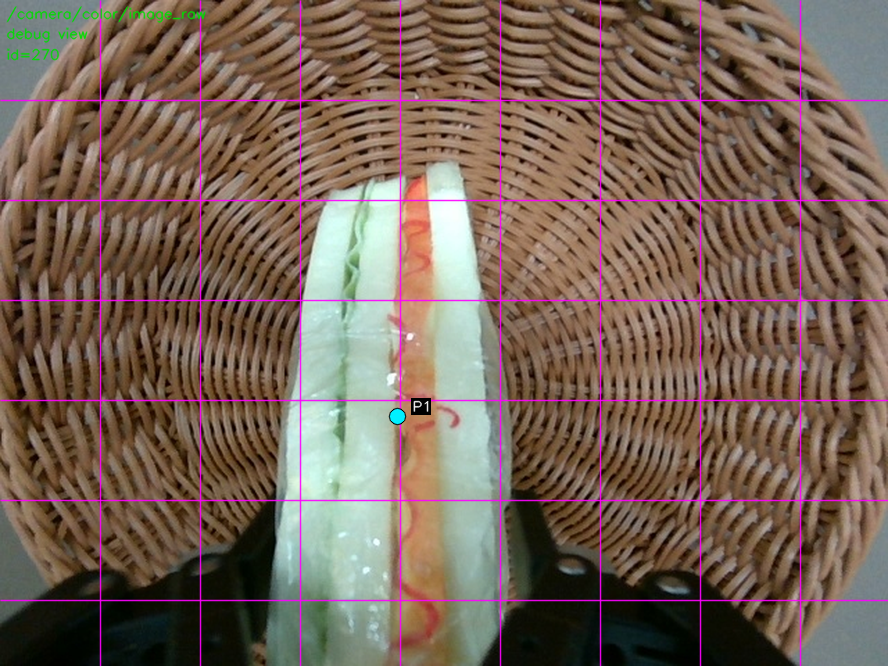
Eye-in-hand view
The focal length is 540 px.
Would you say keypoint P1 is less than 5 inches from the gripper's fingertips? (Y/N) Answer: Y
